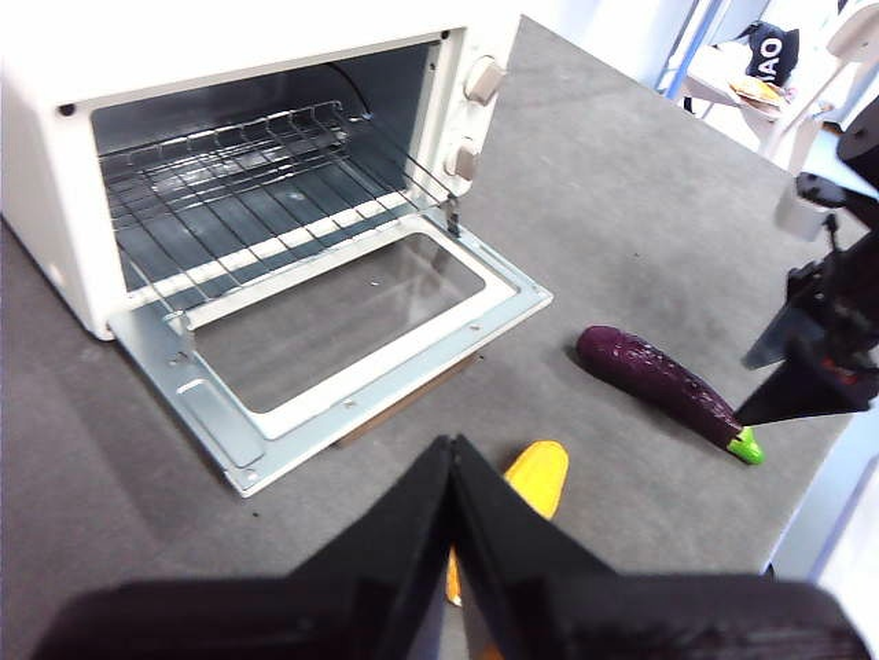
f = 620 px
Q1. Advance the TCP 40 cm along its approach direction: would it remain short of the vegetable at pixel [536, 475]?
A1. No.

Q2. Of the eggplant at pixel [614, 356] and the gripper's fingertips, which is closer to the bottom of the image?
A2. The gripper's fingertips.

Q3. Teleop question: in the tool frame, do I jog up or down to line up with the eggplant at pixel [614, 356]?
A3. down

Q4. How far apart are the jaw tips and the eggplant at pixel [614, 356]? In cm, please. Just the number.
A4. 40.9

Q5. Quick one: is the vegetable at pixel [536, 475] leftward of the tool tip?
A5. No.

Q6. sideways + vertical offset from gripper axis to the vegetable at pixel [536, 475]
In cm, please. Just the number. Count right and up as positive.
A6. [5.5, -15.9]

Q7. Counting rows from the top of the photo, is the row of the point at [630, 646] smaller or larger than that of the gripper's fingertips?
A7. Larger.

